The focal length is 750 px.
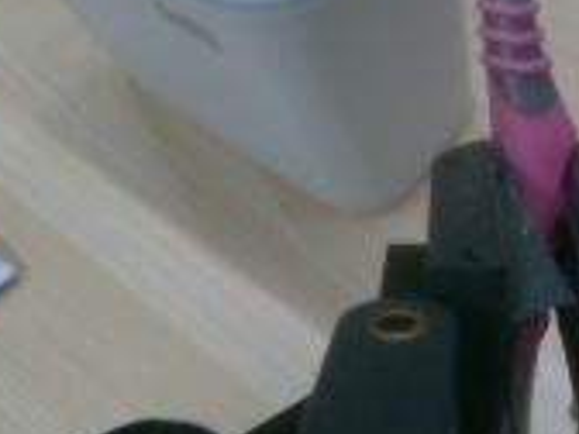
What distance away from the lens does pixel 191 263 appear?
10.65 inches

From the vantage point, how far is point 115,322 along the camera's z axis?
0.884 feet

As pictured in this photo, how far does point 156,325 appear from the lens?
0.868 ft

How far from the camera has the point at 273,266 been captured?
0.856 feet

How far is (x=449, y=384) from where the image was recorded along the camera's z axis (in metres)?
0.062

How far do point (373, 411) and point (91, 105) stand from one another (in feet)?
0.896

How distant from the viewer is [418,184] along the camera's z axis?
0.845ft

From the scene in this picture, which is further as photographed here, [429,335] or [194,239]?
[194,239]

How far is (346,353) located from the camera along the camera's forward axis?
0.221ft

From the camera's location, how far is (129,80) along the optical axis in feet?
1.032

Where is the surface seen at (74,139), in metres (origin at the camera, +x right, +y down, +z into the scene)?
(-0.080, -0.030, 0.309)

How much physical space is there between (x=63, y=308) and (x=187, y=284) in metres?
0.043

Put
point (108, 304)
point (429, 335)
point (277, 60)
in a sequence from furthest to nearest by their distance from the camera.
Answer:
point (108, 304)
point (277, 60)
point (429, 335)

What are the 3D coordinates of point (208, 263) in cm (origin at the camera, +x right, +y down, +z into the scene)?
(-2.6, 1.5, 26.9)

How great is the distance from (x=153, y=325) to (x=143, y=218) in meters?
0.040

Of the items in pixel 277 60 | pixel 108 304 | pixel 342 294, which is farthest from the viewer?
pixel 108 304

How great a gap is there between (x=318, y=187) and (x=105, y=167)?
0.090 m

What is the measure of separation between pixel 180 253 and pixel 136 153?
0.048m

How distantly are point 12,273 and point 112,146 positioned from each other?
0.183 feet

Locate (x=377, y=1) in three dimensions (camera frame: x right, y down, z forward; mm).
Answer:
(20, -50, 172)

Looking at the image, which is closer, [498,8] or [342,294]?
[498,8]

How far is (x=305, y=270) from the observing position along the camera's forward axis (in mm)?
257

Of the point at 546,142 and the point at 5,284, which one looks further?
the point at 5,284
